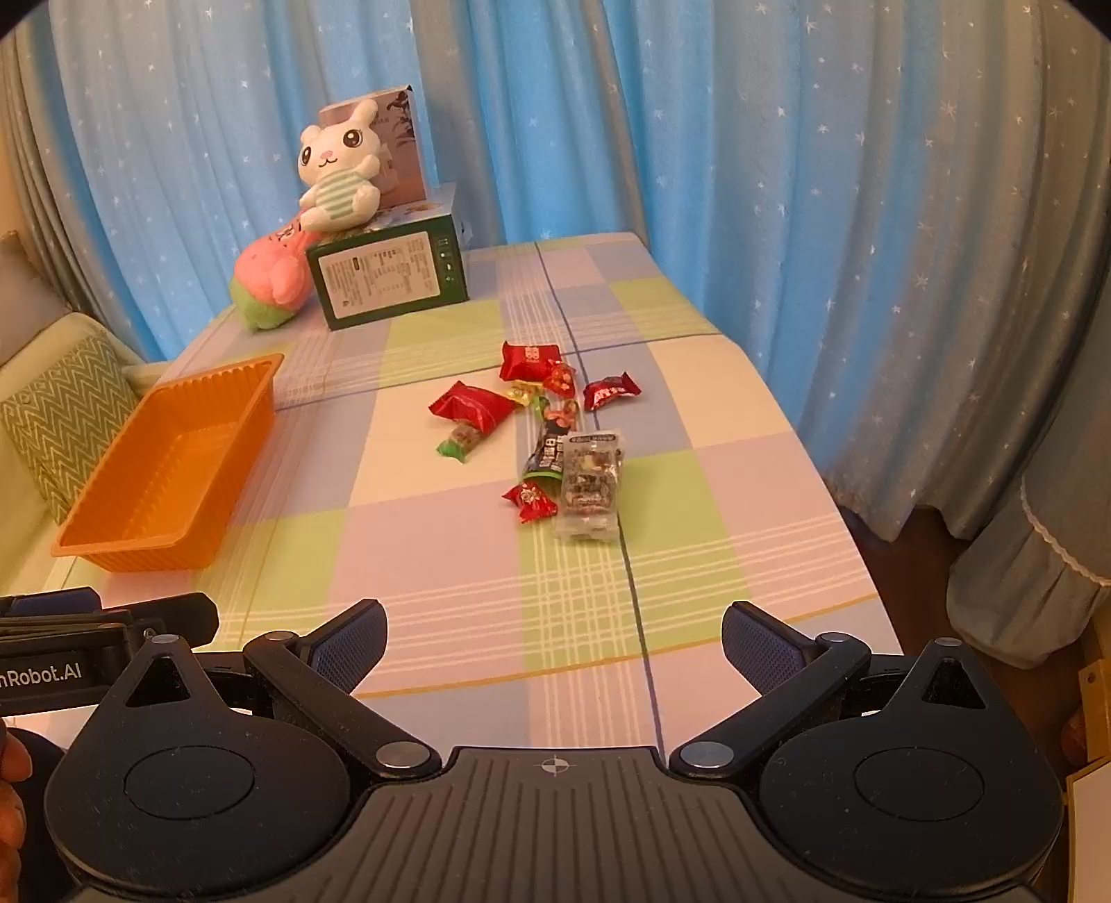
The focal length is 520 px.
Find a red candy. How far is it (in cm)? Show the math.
Location: (599, 393)
Edge pixels: (584, 399), (633, 382)
Span in the image = √((633 - 584)² + (399 - 382)²) = 52 px
Actual span ≈ 5.1 cm
Distance = focal length · actual span / span in the image = 520 · 5.1 / 52 = 51.0 cm
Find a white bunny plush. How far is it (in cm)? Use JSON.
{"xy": [337, 164], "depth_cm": 55.6}
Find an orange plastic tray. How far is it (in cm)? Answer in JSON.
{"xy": [160, 496], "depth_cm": 46.1}
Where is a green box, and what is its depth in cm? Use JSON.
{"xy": [395, 264], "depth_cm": 62.7}
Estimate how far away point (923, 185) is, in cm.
67.2
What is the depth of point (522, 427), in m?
0.476
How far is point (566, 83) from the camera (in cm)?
71.7
